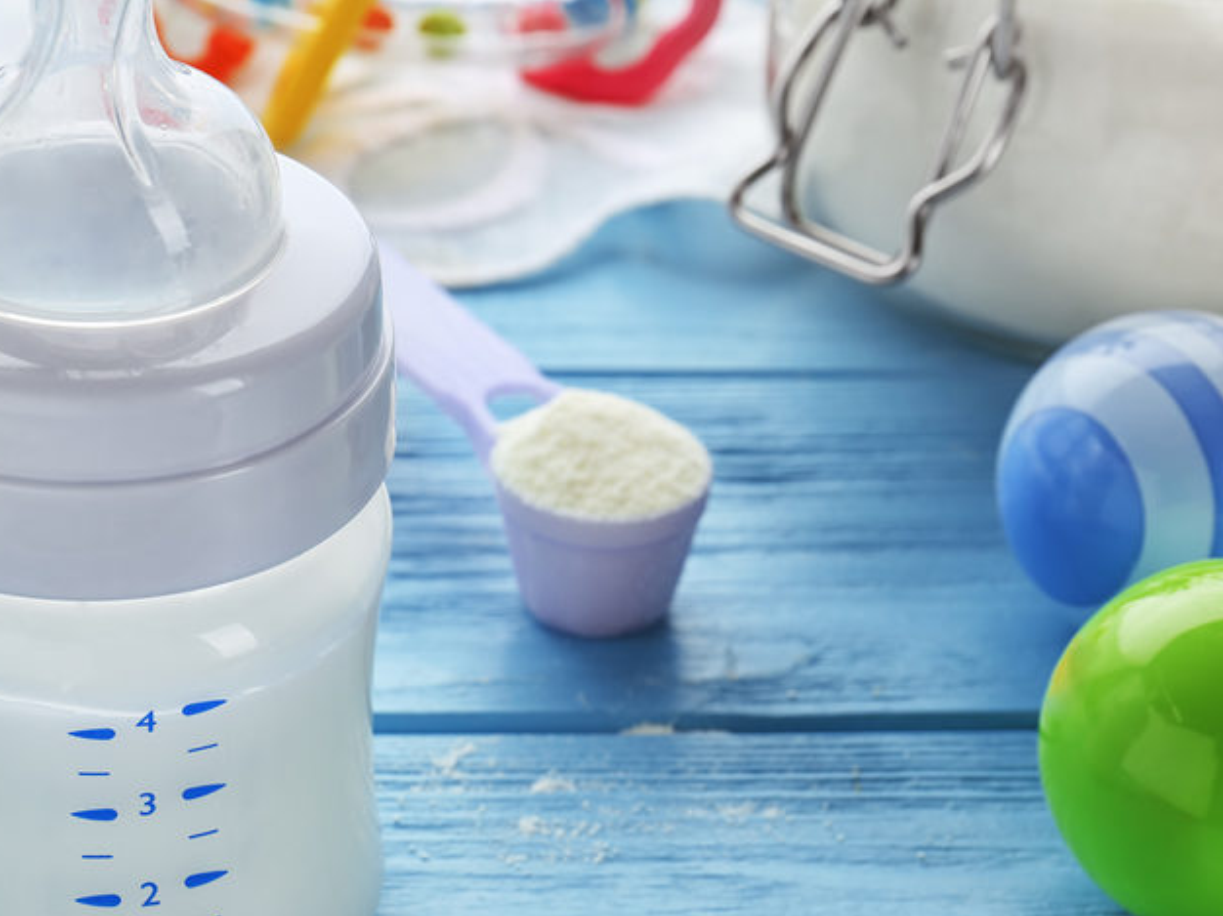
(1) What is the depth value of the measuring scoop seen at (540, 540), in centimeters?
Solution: 46.1 cm
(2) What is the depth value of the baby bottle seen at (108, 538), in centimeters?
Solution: 35.4 cm
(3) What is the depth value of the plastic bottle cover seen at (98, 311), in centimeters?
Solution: 35.4 cm
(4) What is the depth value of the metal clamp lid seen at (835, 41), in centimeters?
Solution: 50.8 cm
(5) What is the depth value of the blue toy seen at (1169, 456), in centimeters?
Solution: 44.8 cm
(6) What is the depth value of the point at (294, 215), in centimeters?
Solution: 37.2 cm
